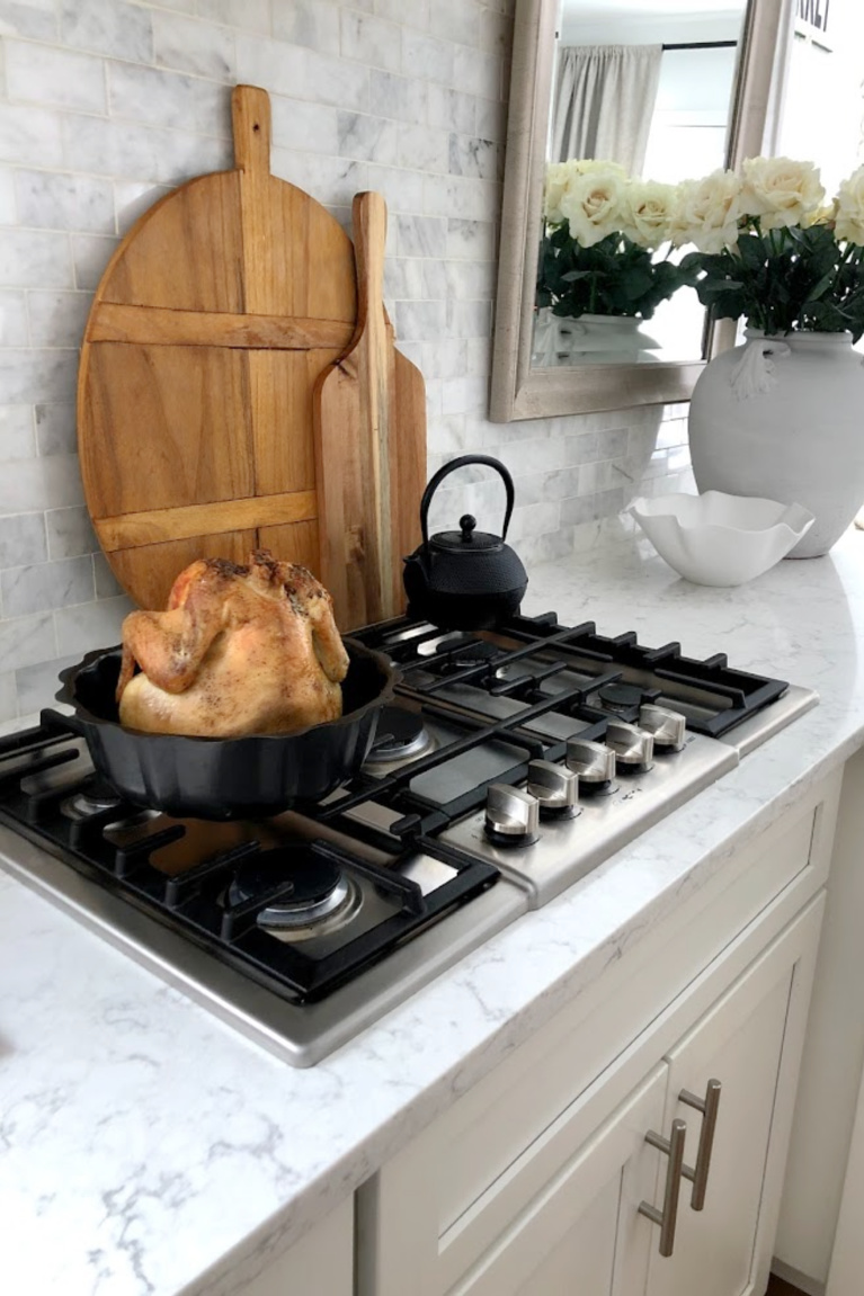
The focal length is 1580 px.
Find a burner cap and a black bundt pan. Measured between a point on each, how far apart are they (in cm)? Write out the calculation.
Burner cap: at (304, 892), depth ≈ 123.7 cm
Black bundt pan: at (224, 761), depth ≈ 123.3 cm
Difference in the image plane ≈ 12.0 cm
Depth difference = 123.7 - 123.3 = 0.4 cm
Distance = √(difference in the image plane² + depth difference²) = √(12.0² + 0.4²) = 12.0 cm
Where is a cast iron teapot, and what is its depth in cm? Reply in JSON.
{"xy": [464, 565], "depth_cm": 170.9}
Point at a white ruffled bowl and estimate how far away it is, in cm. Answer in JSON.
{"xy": [720, 534], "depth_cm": 202.7}
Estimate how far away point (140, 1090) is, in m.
1.093
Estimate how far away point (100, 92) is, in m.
1.497
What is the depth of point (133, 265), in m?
1.528
